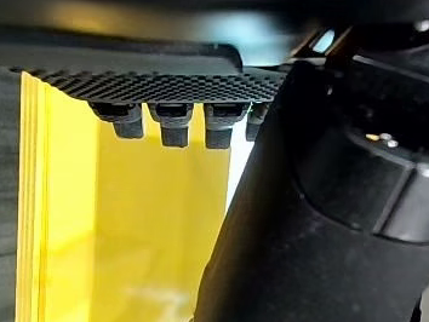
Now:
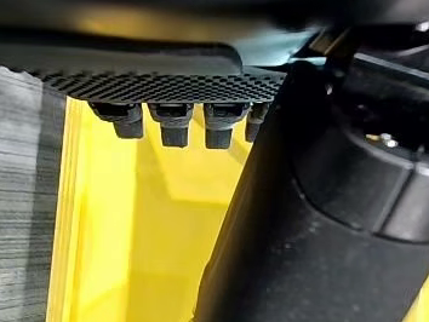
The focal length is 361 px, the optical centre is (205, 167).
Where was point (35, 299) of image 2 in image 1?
[5, 231]
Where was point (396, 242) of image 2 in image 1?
on the gripper
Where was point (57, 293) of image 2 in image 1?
[26, 222]
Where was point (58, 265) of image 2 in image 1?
[25, 196]
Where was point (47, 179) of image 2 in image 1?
[8, 115]
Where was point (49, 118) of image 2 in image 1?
hidden
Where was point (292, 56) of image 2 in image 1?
on the gripper
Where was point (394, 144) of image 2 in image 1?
on the gripper
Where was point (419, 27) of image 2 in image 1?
on the gripper
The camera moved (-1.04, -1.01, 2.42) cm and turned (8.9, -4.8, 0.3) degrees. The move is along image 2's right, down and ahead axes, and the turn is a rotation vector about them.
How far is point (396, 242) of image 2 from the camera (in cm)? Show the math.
In image 1: it moves with the camera, so can't triangulate
Depth by eye ≈ 6.1 cm
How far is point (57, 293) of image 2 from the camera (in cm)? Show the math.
In image 1: (26, 222)
Lens distortion: small
Corrected for the turn = (26, 222) rotated by (-8.9, 4.8, -0.3) degrees = (57, 279)
Disparity in y = 279 - 293 = -14 px
Pixels from centre = 279 - 167 = 112 px
Depth = (focal length * move down - pixels from centre * move ahead) / disparity = (361 * (-1.01) - 112 * 2.42) / (-14) = (-364.61 - 271.04) / (-14) = -635.65 / (-14) = 45.4 cm
